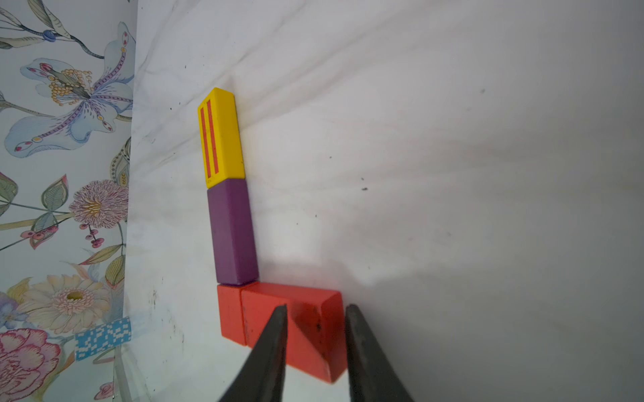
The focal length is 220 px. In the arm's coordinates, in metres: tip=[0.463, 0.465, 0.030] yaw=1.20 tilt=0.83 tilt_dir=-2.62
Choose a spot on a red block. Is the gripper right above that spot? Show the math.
Red block: at (310, 323)
Where the gripper would land: (315, 321)
Error right in the picture ≈ 0.001 m
Error up in the picture ≈ 0.000 m
Picture right, in the arm's axes = (cos(yaw), sin(yaw)) = (cos(1.20), sin(1.20)) = (0.362, 0.932)
Picture up, in the arm's axes = (-sin(yaw), cos(yaw)) = (-0.932, 0.362)
Move = error right · picture right + error up · picture up = 0.001 · (0.362, 0.932) + 0.000 · (-0.932, 0.362) = (0.000, 0.001) m
New position = tip + move = (0.463, 0.465) + (0.000, 0.001) = (0.463, 0.466) m
Length of the move = √(0.000² + 0.001²) = 0.001 m
Lined up (within 0.02 m)? 0.001 < 0.02, so yes
